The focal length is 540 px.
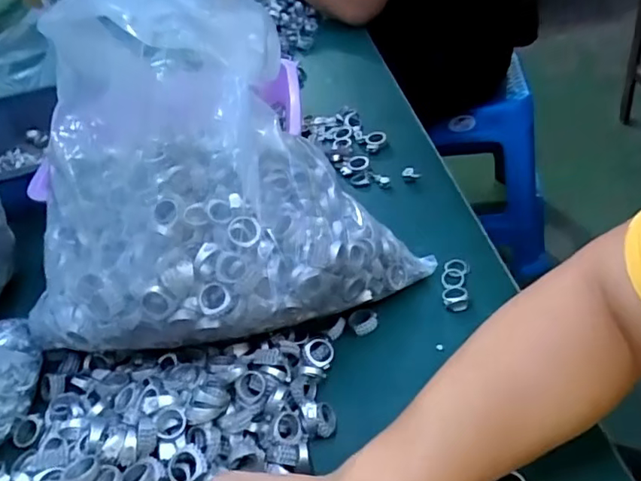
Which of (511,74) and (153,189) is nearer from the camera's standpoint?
(153,189)

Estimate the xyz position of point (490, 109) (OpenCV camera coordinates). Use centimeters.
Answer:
(33.9, -26.1, 104.5)

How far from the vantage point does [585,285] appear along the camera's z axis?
290 millimetres

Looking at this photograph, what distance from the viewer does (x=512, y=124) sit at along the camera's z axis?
3.524 ft

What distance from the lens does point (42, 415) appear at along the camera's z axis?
47.2cm

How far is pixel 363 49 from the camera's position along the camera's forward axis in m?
0.857

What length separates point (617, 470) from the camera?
34.2cm

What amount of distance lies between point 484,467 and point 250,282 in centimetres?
19.1

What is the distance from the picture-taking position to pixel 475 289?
473 millimetres

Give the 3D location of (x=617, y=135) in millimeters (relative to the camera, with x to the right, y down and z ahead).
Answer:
(832, -293, 1454)

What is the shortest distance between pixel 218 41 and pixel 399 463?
286 millimetres

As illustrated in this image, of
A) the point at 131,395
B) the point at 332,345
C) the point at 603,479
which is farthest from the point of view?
the point at 332,345

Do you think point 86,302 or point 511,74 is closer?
point 86,302

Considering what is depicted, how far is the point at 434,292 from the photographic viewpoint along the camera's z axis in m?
0.484

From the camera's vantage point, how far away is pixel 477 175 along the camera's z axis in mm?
1515

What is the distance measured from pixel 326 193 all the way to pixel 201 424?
0.203 metres

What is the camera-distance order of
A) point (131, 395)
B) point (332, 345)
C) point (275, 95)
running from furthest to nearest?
1. point (275, 95)
2. point (332, 345)
3. point (131, 395)

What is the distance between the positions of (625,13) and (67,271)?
1.762m

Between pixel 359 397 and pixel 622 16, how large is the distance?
1670 mm

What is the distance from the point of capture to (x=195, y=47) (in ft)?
1.181

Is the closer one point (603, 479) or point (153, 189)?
point (603, 479)

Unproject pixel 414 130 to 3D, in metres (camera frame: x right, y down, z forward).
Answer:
(0.118, -0.137, 0.661)

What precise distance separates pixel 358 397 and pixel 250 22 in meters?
0.293
